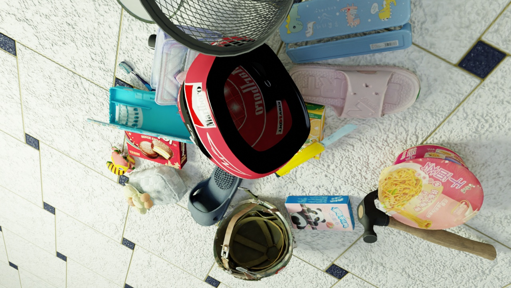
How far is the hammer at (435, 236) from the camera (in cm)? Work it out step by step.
Edges: (363, 199), (492, 260)
Physical size across the line of sight ≈ 30.2 cm
Size in pixels = √((492 − 363)² + (260 − 199)²) = 143 px
Focal length ≈ 370 px
Depth = focal length × physical size / size in pixels = 370 × 30.2 / 143 = 78.1 cm
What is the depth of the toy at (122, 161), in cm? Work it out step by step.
Edges: (111, 155), (134, 168)
Physical size across the line of sight ≈ 7.4 cm
Size in pixels = √((134 − 111)² + (168 − 155)²) = 26 px
Depth = focal length × physical size / size in pixels = 370 × 7.4 / 26 = 105.3 cm
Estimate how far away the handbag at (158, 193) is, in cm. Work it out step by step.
Edges: (124, 197), (181, 177)
Physical size across the line of sight ≈ 16.0 cm
Size in pixels = √((181 − 124)² + (197 − 177)²) = 60 px
Depth = focal length × physical size / size in pixels = 370 × 16.0 / 60 = 98.7 cm
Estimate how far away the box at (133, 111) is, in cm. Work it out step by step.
Edges: (87, 120), (192, 142)
Physical size across the line of sight ≈ 23.2 cm
Size in pixels = √((192 − 87)² + (142 − 120)²) = 107 px
Depth = focal length × physical size / size in pixels = 370 × 23.2 / 107 = 80.2 cm
